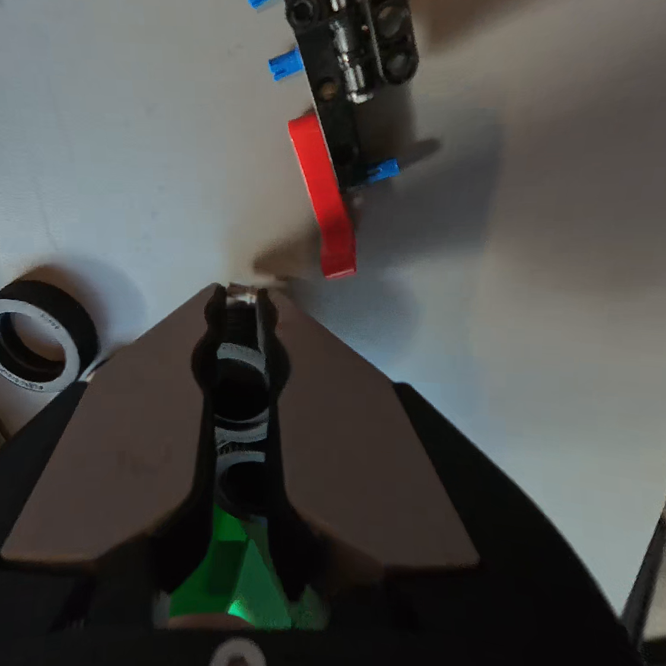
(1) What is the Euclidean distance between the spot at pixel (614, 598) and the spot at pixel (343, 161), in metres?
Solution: roughly 0.216 m
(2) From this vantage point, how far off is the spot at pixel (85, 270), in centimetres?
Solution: Roughly 15.4 cm.
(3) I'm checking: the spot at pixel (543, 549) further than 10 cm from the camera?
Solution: no
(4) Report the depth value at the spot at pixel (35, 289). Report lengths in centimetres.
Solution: Approximately 15.2 cm.
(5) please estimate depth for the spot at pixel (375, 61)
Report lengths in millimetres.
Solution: Roughly 108 mm.
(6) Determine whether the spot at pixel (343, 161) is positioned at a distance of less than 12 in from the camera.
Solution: yes
